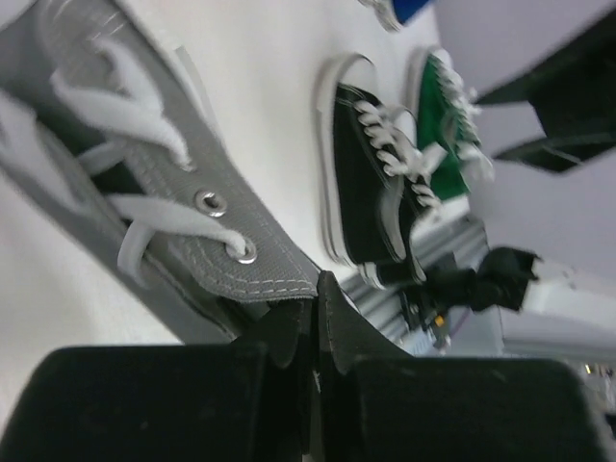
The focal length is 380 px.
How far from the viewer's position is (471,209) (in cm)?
84.3

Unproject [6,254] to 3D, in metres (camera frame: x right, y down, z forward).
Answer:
(-0.177, 0.013, 0.214)

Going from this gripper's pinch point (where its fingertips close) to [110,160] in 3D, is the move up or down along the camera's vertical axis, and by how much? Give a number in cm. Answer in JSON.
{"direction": "up", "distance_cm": 4.1}

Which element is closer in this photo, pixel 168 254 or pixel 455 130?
pixel 168 254

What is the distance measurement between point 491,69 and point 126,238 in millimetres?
819

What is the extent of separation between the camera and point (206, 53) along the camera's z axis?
32.8cm

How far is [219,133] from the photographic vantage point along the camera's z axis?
13.03 inches

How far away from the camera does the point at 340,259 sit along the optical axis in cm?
42.6

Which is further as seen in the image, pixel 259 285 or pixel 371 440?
pixel 259 285

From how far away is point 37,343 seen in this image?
22.1 centimetres

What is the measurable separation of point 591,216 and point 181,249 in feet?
2.701

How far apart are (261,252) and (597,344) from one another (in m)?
0.893

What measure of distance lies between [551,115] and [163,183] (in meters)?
0.332

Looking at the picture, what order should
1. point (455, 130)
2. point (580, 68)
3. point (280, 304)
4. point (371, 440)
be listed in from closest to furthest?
1. point (371, 440)
2. point (280, 304)
3. point (580, 68)
4. point (455, 130)

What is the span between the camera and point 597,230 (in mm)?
707

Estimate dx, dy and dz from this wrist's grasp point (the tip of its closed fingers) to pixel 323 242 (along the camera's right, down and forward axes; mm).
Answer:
(11, -8, 275)

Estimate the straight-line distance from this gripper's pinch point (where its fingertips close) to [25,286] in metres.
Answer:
0.185

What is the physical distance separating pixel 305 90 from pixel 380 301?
0.282 metres

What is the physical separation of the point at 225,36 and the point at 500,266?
43.9cm

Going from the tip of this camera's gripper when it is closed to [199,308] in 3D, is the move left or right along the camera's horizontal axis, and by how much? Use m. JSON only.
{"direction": "left", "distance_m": 0.036}

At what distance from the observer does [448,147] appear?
556mm

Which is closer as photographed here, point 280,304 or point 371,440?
point 371,440

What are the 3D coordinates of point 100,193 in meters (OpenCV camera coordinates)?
(-0.063, -0.011, 0.111)

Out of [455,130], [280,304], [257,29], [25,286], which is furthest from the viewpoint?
[455,130]

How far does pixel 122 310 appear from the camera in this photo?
10.20 inches

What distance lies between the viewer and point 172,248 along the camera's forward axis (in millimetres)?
112

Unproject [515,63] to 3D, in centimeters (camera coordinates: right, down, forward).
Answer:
(38.9, -32.4, 71.5)
